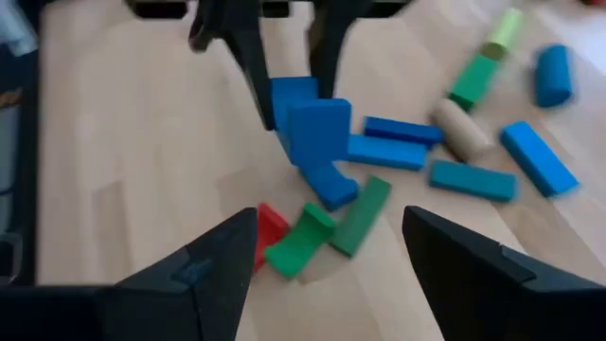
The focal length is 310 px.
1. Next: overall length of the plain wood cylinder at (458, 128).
6.3 centimeters.
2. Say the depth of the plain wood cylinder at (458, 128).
28.9 centimeters.
